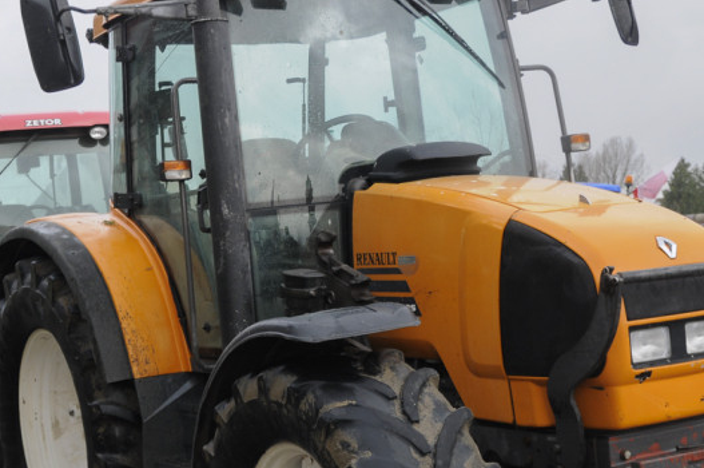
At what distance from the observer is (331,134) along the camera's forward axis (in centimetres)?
451

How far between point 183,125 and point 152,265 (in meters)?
0.69

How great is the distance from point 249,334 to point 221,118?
2.83ft

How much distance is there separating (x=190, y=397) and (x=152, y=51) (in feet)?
4.80

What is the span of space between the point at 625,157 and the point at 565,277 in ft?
124

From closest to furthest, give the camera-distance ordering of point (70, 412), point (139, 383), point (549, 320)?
point (549, 320) < point (139, 383) < point (70, 412)

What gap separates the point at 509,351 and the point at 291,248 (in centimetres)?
98

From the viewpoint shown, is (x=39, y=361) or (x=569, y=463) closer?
(x=569, y=463)

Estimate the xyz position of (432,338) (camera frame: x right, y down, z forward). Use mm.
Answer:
(282, 370, 4143)

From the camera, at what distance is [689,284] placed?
394 cm

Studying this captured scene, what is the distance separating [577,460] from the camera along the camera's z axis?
3796 mm

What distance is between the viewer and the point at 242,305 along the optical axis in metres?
4.34

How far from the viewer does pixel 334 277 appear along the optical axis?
4143 millimetres

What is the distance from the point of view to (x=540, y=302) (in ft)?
12.4

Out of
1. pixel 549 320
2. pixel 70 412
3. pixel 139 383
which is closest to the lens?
pixel 549 320

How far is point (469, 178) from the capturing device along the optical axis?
4367 millimetres

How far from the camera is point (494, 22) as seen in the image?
4959 millimetres

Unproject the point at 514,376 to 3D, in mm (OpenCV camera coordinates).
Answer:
(542, 475, 3921)

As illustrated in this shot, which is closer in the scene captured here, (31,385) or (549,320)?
(549,320)

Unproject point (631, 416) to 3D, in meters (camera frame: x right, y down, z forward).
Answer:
(0.89, 0.59, 3.78)

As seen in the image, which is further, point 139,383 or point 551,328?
point 139,383

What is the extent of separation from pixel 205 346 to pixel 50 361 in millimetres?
1373

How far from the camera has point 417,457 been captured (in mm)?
3424
